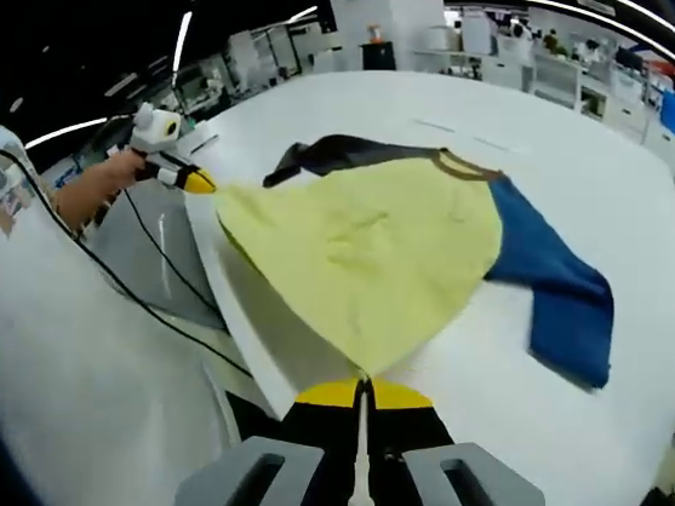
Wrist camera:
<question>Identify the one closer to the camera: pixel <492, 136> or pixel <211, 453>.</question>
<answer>pixel <211, 453></answer>
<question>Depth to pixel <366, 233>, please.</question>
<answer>33 cm</answer>
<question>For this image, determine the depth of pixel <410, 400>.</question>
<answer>8 cm</answer>
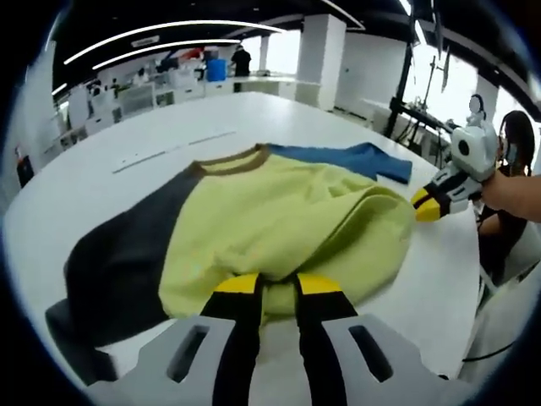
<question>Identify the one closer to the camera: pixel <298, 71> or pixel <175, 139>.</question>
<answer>pixel <175, 139></answer>
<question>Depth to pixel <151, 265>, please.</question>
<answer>13 cm</answer>
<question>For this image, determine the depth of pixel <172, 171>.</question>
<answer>25 cm</answer>
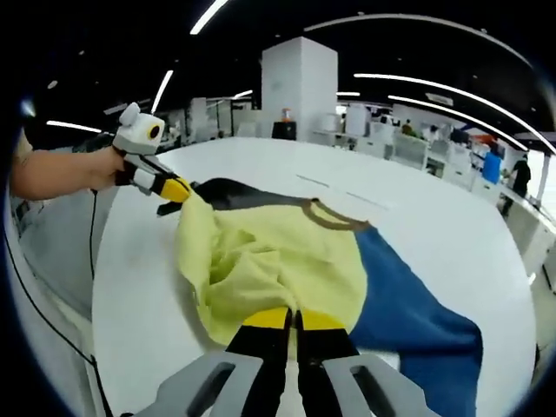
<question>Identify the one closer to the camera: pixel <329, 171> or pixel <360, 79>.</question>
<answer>pixel <329, 171></answer>
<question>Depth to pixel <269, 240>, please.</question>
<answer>26 cm</answer>
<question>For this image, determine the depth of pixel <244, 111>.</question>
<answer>491 cm</answer>
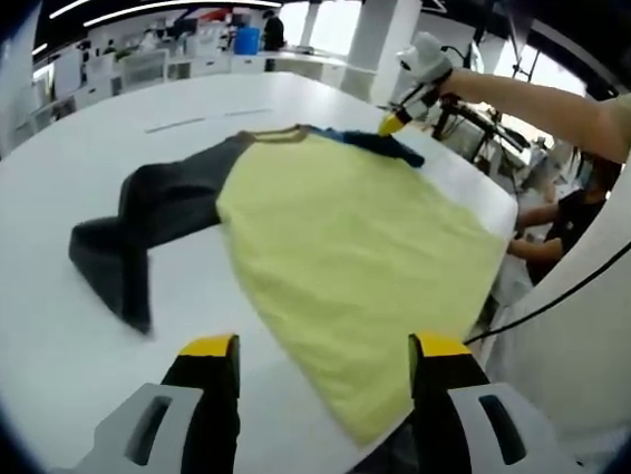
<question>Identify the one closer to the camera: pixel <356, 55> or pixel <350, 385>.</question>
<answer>pixel <350, 385></answer>
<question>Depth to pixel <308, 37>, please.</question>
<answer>415 cm</answer>
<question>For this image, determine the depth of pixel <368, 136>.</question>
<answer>42 cm</answer>
